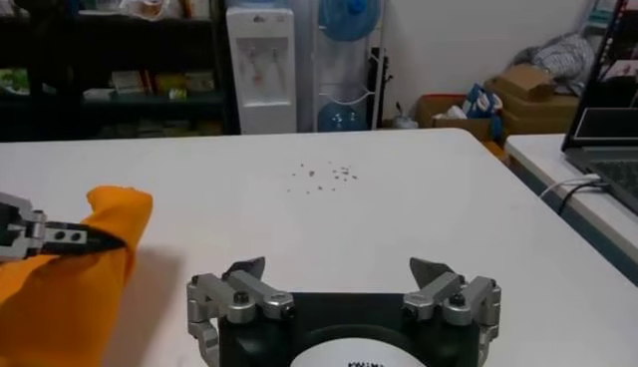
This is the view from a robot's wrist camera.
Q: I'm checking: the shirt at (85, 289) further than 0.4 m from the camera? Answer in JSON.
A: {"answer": false}
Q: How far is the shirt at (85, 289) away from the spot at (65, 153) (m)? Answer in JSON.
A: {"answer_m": 0.47}
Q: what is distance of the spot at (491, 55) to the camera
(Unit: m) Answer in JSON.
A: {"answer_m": 2.07}
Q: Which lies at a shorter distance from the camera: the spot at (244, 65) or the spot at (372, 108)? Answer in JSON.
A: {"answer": "spot at (244, 65)"}
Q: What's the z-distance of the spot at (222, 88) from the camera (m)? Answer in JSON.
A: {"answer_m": 1.67}
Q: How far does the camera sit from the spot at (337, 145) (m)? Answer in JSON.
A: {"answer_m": 0.62}
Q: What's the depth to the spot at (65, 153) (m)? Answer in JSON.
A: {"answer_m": 0.57}
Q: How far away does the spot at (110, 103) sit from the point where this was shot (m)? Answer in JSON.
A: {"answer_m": 1.64}
